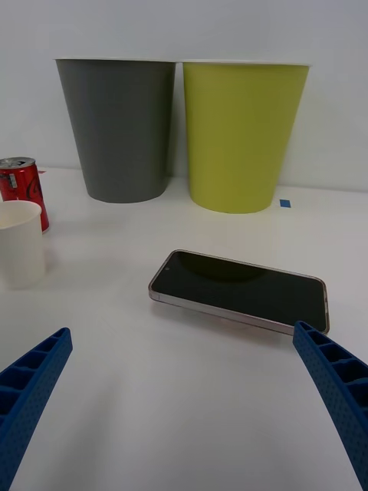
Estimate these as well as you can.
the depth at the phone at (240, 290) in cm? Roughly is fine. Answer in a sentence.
Along the camera's viewing axis, the phone at (240, 290) is 28 centimeters out.

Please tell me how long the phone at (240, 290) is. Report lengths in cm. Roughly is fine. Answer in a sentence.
The length of the phone at (240, 290) is about 16 centimeters.

